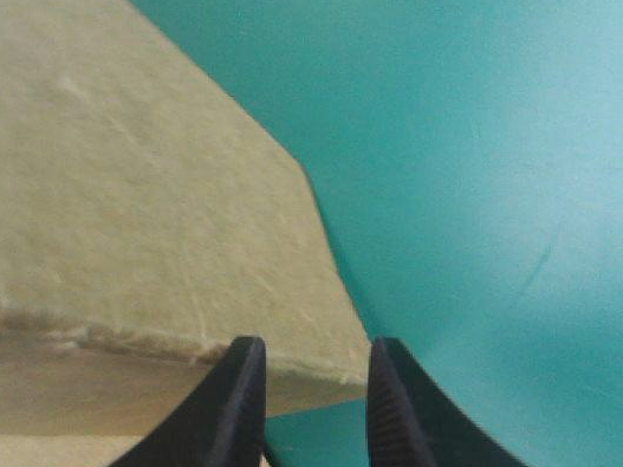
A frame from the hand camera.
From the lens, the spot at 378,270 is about twenty-four centimetres away.
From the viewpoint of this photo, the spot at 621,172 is twenty centimetres away.
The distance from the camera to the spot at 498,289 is twenty-two centimetres.
